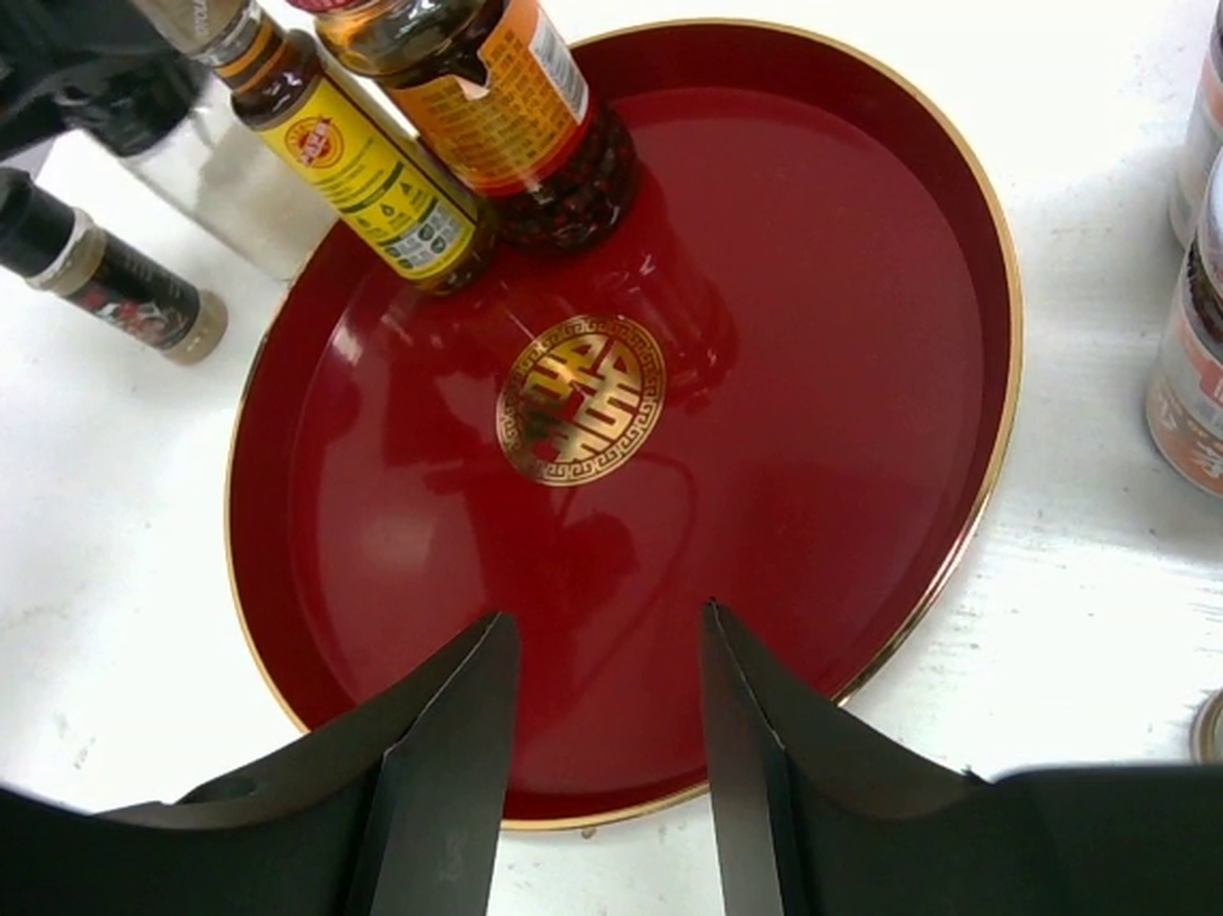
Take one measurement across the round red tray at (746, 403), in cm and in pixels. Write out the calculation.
True size: about 28.8 cm
Opposite edges: (281, 693), (979, 170)
Apparent size = sqrt((979 - 281)^2 + (693 - 170)^2) = 872 px
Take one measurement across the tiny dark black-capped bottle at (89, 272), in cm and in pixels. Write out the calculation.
True size: about 3.4 cm
Opposite edges: (73, 303), (109, 235)
Apparent size = sqrt((109 - 73)^2 + (303 - 235)^2) = 77 px
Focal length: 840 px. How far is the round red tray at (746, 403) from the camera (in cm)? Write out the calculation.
Distance = focal length * true size / apparent size = 840 * 28.8 / 872 = 27.7 cm
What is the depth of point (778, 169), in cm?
30.7
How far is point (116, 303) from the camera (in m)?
0.38
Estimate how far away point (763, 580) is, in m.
0.26
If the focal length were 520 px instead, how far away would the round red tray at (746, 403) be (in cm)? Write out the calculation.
Distance = focal length * true size / apparent size = 520 * 28.8 / 872 = 17.2 cm
